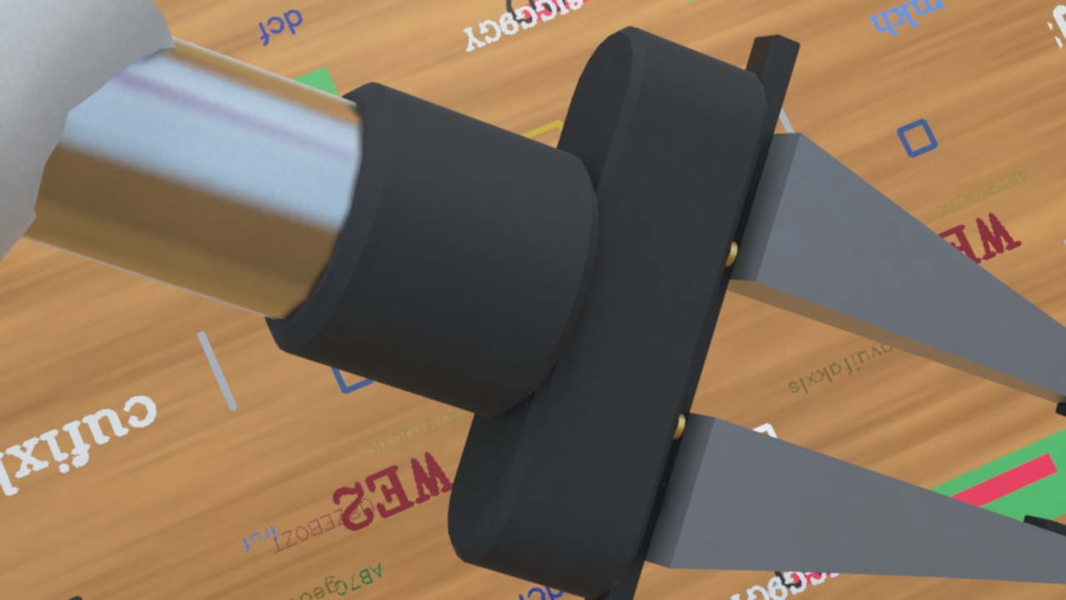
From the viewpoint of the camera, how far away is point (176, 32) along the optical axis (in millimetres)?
843

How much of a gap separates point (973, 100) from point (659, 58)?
15.27 inches

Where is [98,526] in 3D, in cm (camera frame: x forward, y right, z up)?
(80.0, -12.9, -6.7)

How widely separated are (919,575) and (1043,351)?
52 mm

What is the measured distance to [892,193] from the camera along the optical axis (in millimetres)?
858

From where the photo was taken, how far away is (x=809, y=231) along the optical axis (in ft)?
1.677

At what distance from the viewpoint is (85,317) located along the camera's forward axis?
816 millimetres

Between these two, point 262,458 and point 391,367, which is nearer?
point 391,367

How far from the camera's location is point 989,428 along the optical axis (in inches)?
33.11

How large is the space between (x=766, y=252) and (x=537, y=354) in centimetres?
5.3

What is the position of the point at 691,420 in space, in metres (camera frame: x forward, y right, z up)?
(0.513, 0.030, -0.023)

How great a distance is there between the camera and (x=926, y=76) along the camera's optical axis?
0.870 m

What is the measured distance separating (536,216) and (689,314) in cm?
4.0

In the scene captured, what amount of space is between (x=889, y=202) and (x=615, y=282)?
6.0 cm

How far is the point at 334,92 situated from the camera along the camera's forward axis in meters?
0.844

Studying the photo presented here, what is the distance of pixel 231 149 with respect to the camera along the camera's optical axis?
46.3cm

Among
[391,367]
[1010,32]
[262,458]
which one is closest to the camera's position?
[391,367]

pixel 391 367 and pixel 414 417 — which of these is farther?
pixel 414 417

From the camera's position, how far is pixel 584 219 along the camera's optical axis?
0.485 metres

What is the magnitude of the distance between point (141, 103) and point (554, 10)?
414 mm

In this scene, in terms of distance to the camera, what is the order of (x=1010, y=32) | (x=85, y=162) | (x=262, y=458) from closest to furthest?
(x=85, y=162) < (x=262, y=458) < (x=1010, y=32)

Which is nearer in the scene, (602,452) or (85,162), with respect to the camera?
(85,162)

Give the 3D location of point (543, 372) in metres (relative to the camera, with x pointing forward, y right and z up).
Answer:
(0.487, 0.002, -0.013)
